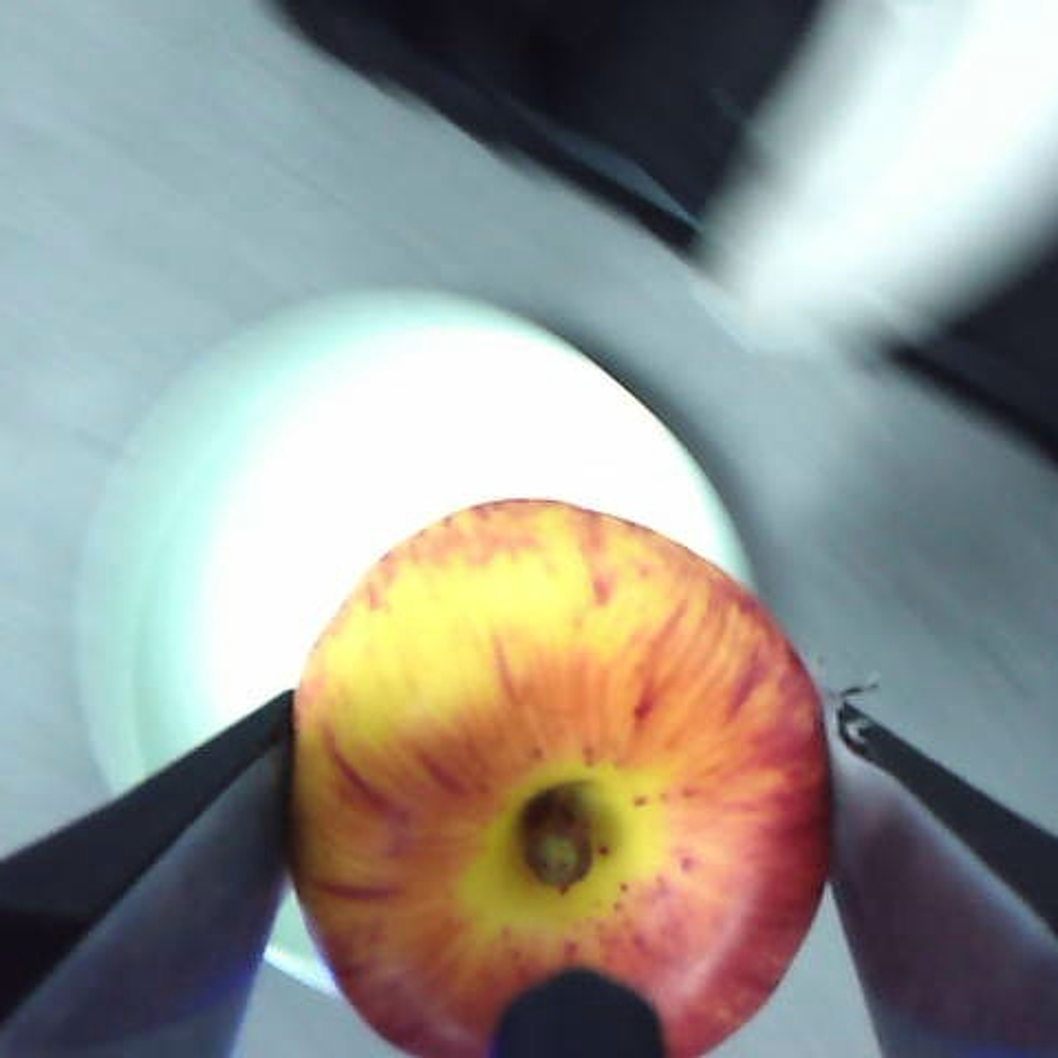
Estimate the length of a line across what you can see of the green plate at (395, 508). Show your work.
Actual span ≈ 20.6 cm
Edges: (75, 592), (645, 406)
Span in pixels = sqrt((645 - 75)^2 + (592 - 406)^2) = 600 px
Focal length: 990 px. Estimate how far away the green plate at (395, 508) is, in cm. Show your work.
Depth = focal length * actual span / span in pixels = 990 * 20.6 / 600 = 34.0 cm
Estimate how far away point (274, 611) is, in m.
0.329
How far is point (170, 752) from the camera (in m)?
0.312
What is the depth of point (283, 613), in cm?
32.9
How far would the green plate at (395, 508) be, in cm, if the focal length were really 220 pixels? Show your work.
Depth = focal length * actual span / span in pixels = 220 * 20.6 / 600 = 7.6 cm
